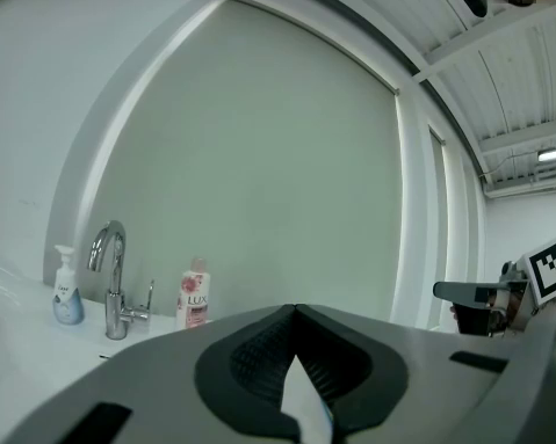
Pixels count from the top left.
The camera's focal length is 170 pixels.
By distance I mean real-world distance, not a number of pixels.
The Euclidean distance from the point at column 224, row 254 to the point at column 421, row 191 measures 1187 millimeters.
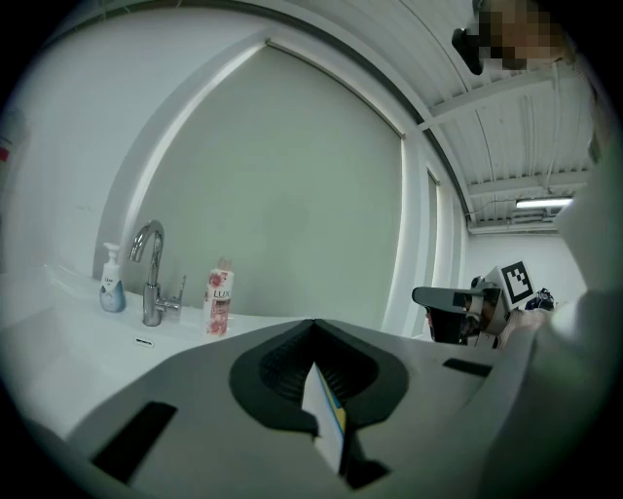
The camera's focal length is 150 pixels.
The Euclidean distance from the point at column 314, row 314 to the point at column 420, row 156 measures 1596 millimeters.
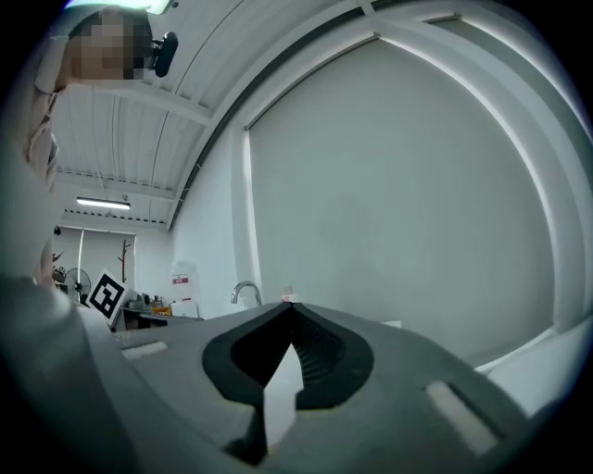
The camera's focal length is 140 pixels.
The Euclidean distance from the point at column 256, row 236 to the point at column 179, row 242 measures 2344 millimeters.
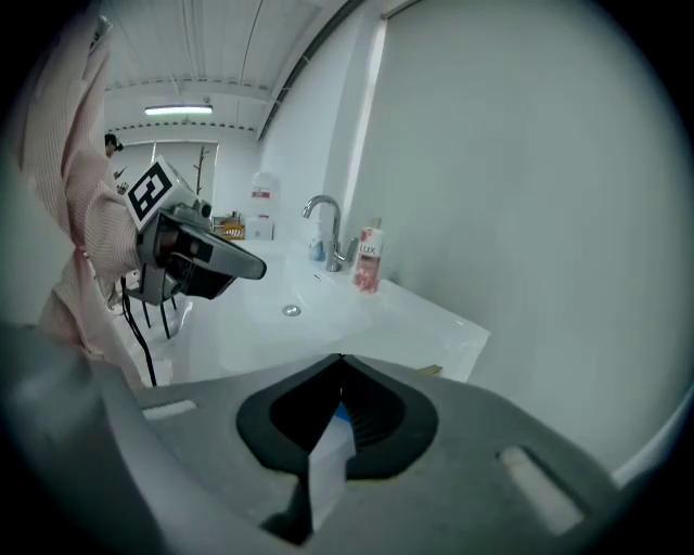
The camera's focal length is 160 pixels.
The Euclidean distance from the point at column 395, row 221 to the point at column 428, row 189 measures 172 millimeters.
